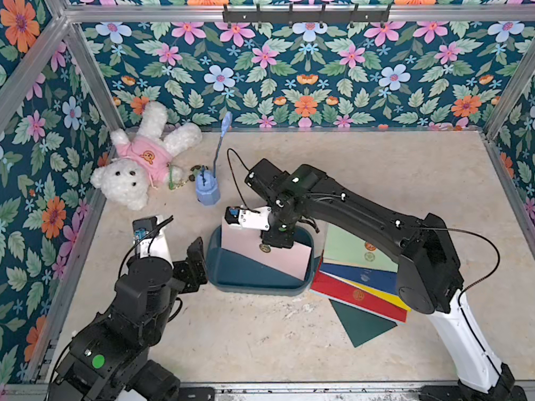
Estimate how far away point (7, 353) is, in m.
0.80
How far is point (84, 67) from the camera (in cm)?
105.0
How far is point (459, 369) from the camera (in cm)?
65.6
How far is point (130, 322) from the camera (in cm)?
50.6
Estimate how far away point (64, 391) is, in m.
0.47
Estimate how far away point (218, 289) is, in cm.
89.6
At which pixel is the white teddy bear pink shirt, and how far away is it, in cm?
(143, 162), 104.2 cm
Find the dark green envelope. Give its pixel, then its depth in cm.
(359, 326), 85.6 cm
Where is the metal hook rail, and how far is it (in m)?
(322, 16), 0.932 m
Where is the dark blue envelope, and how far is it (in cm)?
(389, 280), 91.2 cm
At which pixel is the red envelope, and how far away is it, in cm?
(325, 285), 91.6 cm
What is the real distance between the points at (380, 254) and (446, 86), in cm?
73.9
